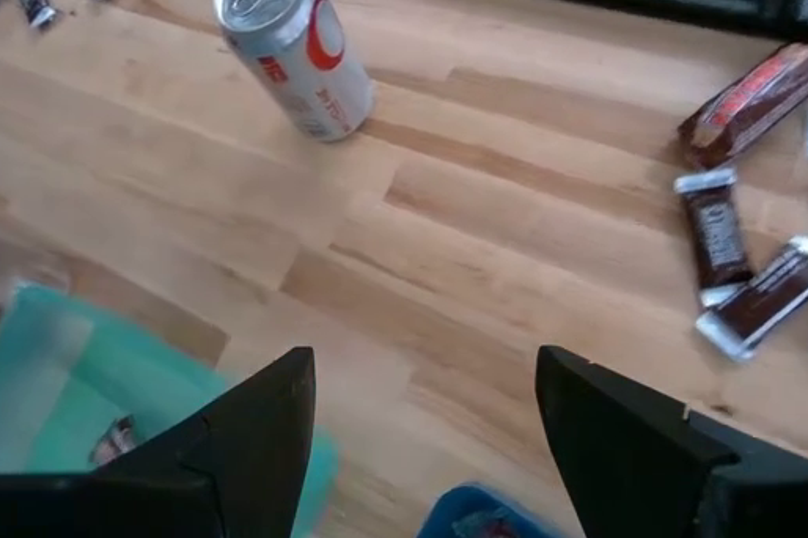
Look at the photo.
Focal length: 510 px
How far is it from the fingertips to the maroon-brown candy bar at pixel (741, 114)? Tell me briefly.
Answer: Looks like 290 millimeters.
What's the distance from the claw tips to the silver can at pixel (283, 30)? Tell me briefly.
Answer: 240 millimeters away.
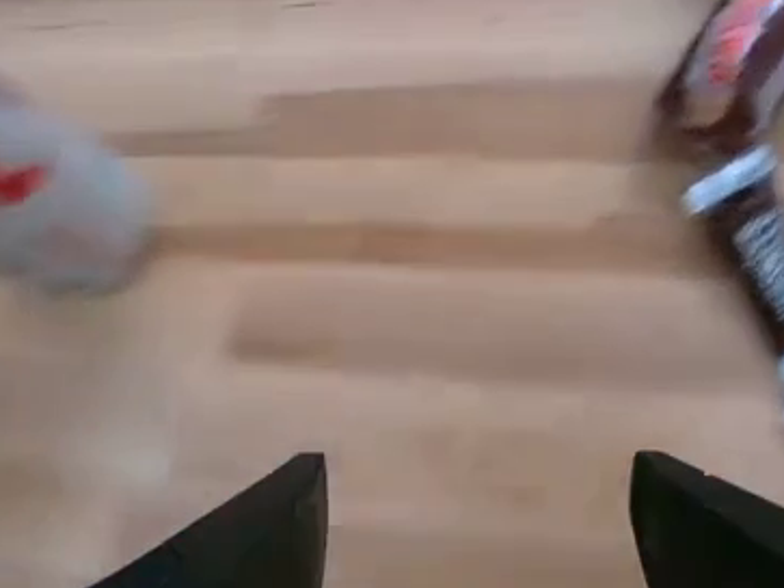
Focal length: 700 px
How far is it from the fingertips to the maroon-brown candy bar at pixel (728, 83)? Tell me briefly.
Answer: Looks like 197 millimeters.
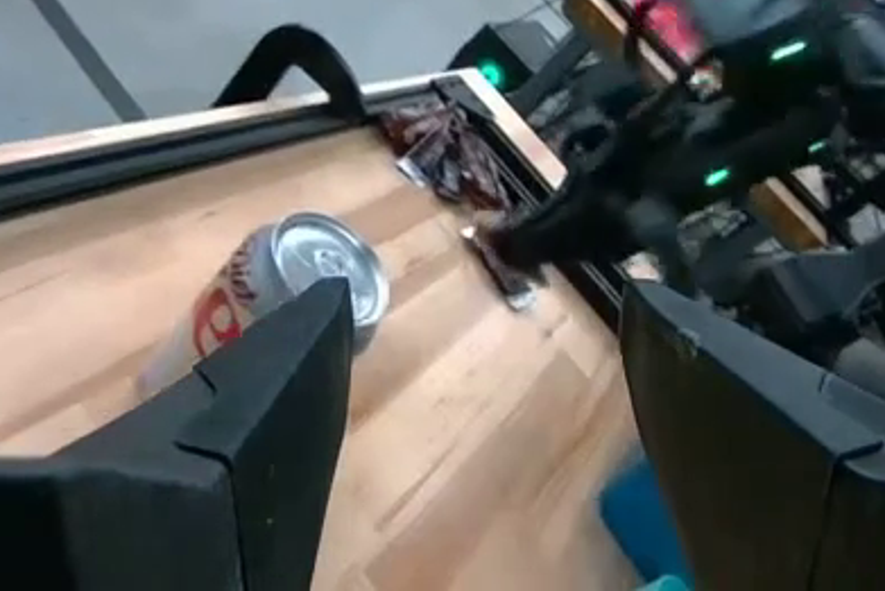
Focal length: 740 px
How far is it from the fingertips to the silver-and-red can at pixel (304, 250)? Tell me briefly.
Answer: Looks like 188 millimeters.
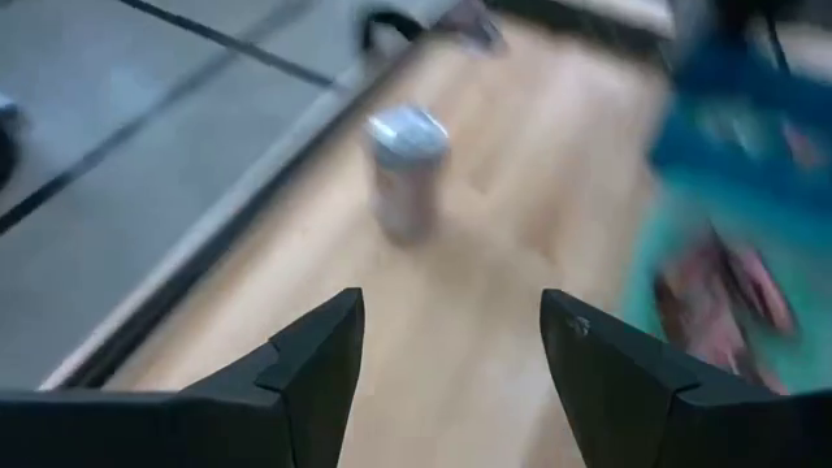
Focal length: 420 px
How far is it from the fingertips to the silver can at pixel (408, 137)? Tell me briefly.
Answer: Looks like 245 millimeters.
